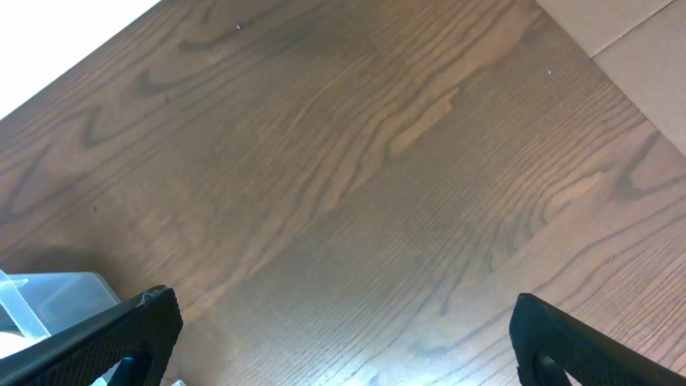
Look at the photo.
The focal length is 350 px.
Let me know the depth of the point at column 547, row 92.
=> The point at column 547, row 92 sits about 0.427 meters away.
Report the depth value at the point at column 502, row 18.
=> Roughly 0.439 meters from the viewpoint.
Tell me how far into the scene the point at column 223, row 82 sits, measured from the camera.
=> It's roughly 0.437 meters from the lens.
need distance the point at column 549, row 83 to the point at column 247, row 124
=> Straight line: 0.379 meters.
